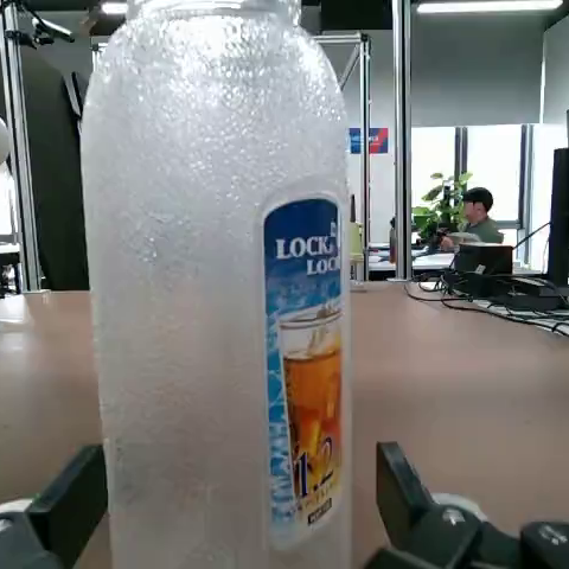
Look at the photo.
Question: Give the lateral move that would center the gripper on the bottle at column 215, row 142. Report lengths in millimeters.
Answer: 6 mm left

